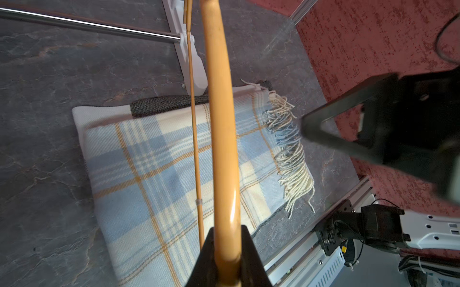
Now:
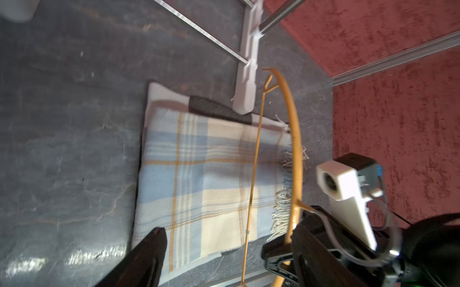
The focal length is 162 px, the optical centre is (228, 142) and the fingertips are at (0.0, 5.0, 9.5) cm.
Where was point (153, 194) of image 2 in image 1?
[122, 225]
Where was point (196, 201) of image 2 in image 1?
[182, 209]
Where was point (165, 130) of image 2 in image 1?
[106, 150]
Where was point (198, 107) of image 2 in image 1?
[143, 110]
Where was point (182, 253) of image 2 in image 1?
[188, 270]
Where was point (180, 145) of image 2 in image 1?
[132, 158]
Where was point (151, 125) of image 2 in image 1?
[87, 153]
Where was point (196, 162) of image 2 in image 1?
[163, 168]
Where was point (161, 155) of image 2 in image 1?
[113, 180]
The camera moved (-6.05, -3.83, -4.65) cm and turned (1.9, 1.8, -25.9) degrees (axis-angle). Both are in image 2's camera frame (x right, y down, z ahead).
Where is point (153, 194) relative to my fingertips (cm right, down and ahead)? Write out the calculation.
Match in image 1: (122, 225)
Lens distortion: small
With the camera's turn undone = (122, 225) rotated by (-1.9, -1.8, 25.9) degrees = (85, 176)
Shift in x = 85 - 153 = -68 px
Pixels from centre = 85 - 228 = -143 px
Depth = (focal length * move right - pixels from centre * move ahead) / shift = (162 * (-6.05) - (-143) * (-4.65)) / (-68) = (-980.1 - 664.95) / (-68) = -1645.05 / (-68) = 24.2 cm
Right of the camera: about -11.1 cm
Down from the camera: about 7.3 cm
Offset = (right, down, depth) - fingertips = (-11.1, 7.3, 24.2) - (0.0, 5.0, 9.5) = (-11.1, 2.3, 14.7) cm
Would the fingertips close on that exact spot? no
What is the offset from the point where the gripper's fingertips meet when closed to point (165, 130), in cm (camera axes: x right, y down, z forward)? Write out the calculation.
Match in image 1: (106, 150)
Lens distortion: small
With the camera's turn undone = (106, 150) rotated by (-1.9, -1.8, 25.9) degrees = (106, 99)
Shift in x = 106 - 165 = -59 px
Pixels from centre = 106 - 228 = -122 px
Depth = (focal length * move right - pixels from centre * move ahead) / shift = (162 * (-6.05) - (-122) * (-4.65)) / (-59) = (-980.1 - 567.3) / (-59) = -1547.4 / (-59) = 26.2 cm
Right of the camera: about -10.2 cm
Down from the camera: about -1.8 cm
Offset = (right, down, depth) - fingertips = (-10.2, -1.8, 26.2) - (0.0, 5.0, 9.5) = (-10.2, -6.8, 16.7) cm
Would the fingertips close on that exact spot? no
